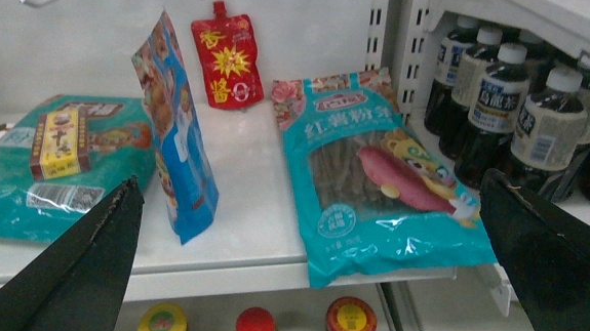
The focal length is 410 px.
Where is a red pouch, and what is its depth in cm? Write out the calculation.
Pixel: (226, 45)
Edges: (215, 1), (240, 108)
Span in pixels = √((240 - 215)² + (108 - 1)²) = 110 px
Real span ≈ 17.8 cm
Distance = focal length · real span / span in pixels = 410 · 17.8 / 110 = 66.3 cm
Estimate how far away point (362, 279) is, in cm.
41.8
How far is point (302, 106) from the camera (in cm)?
65.8
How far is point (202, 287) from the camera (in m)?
0.426
